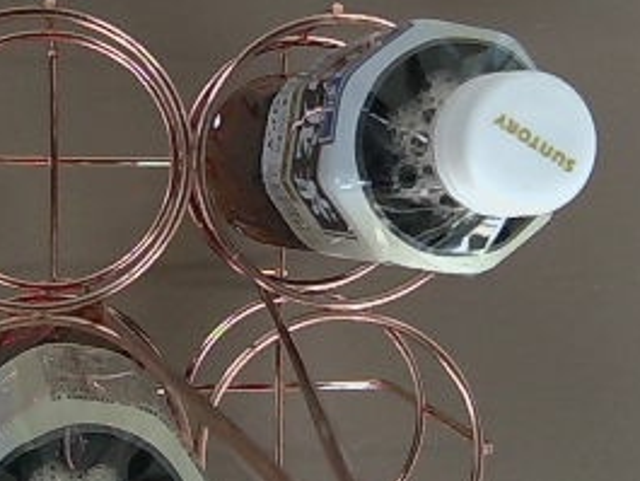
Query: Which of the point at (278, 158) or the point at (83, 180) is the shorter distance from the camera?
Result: point at (278, 158)
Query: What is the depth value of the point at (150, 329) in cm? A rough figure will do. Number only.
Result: 49
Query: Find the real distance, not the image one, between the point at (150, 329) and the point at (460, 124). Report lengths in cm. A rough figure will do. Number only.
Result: 25
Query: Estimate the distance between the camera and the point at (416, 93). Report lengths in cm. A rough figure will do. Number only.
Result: 30
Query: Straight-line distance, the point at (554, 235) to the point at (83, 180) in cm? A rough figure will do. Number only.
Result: 21
